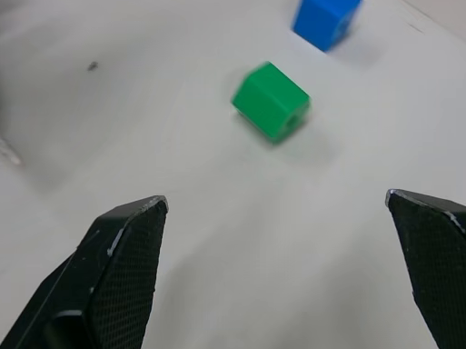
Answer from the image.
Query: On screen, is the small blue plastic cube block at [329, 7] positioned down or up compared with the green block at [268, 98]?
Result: Up.
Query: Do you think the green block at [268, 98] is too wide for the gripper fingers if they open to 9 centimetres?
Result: No.
